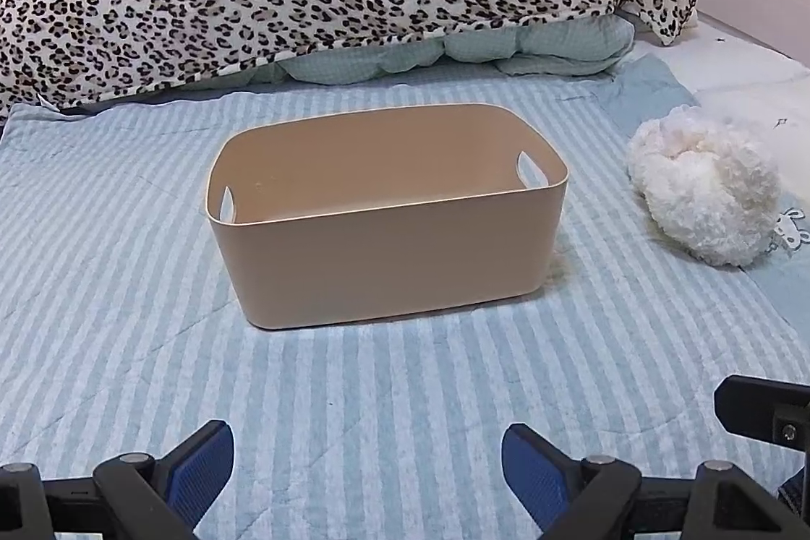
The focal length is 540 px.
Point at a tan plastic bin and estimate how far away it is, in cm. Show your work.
Pixel: (403, 209)
Opposite edges: (215, 233), (564, 191)
Size in pixels = √((564 - 215)² + (233 - 191)²) = 352 px
Actual size ≈ 27.2 cm
Distance from the camera = focal length × actual size / size in pixels = 540 × 27.2 / 352 = 41.7 cm
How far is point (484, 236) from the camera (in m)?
0.414
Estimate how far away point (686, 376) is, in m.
0.397
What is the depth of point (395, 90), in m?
0.889
